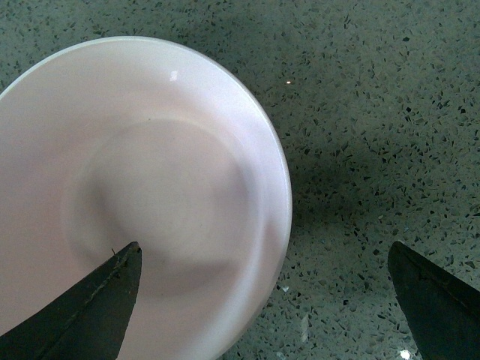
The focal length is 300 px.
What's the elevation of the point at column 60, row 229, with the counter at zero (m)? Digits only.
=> 0.000
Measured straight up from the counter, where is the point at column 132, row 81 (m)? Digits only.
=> 0.025
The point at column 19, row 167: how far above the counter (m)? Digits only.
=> 0.025
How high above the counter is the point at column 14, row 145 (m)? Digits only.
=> 0.032
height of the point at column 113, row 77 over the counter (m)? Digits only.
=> 0.029
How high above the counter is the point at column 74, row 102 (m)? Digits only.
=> 0.025
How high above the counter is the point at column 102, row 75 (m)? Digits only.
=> 0.032
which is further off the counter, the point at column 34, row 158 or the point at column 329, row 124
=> point at column 34, row 158
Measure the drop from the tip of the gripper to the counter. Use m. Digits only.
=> 0.033
